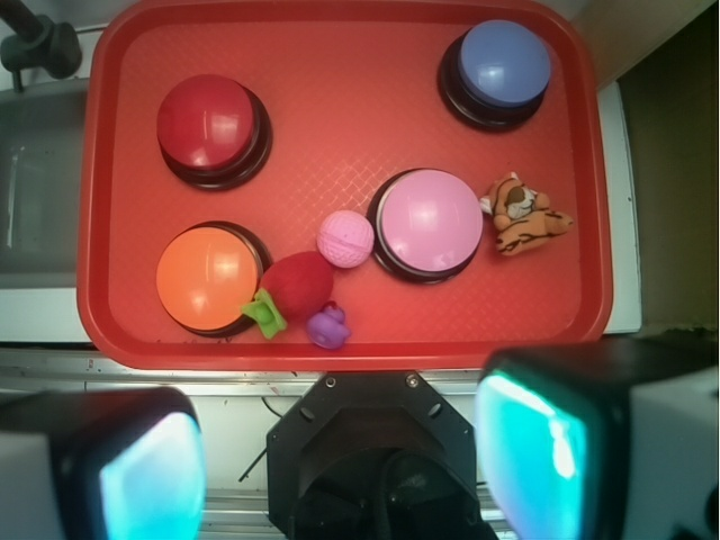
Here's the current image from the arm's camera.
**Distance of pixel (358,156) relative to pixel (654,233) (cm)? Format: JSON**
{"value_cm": 25.0}

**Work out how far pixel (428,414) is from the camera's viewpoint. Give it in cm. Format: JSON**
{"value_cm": 26.3}

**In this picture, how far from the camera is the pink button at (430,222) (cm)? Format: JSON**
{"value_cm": 25.5}

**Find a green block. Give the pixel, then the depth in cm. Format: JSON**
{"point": null, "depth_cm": null}

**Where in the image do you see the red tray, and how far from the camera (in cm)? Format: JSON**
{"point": [336, 123], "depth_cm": 29.6}

